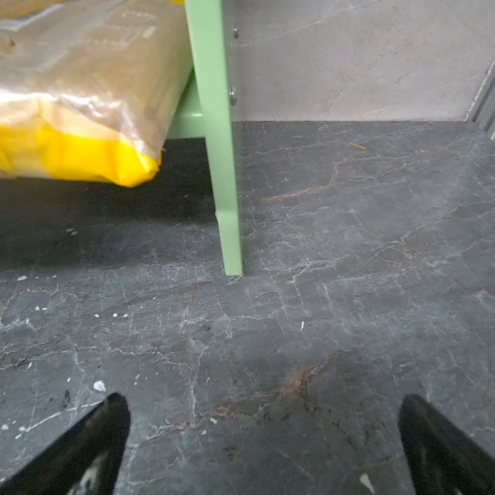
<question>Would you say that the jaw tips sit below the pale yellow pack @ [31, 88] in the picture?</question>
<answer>Yes.</answer>
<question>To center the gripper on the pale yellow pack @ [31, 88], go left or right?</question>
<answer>Left for the pale yellow pack @ [31, 88].</answer>
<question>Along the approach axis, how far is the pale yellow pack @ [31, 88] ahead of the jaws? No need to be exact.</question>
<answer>The pale yellow pack @ [31, 88] is 3 centimeters ahead.</answer>
